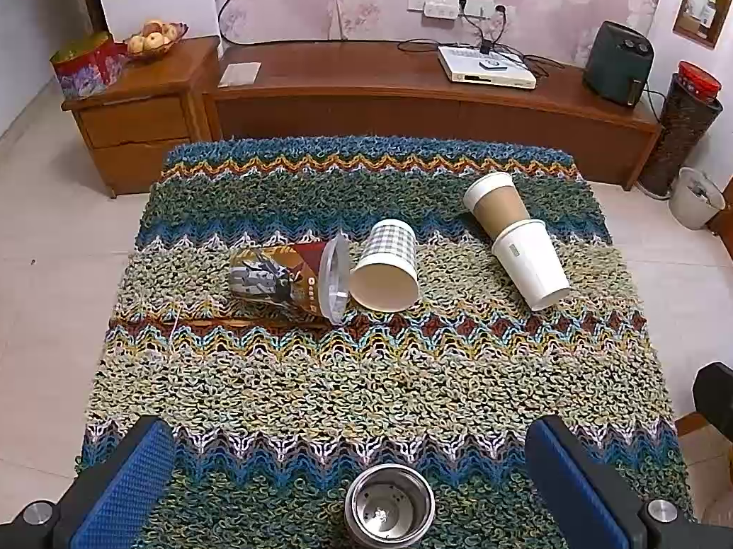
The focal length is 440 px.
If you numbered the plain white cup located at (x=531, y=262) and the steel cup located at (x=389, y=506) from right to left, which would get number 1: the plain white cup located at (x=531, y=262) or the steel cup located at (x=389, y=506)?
the plain white cup
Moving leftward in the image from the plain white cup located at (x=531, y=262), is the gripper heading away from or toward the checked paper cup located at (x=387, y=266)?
toward
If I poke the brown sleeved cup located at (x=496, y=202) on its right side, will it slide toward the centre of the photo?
yes
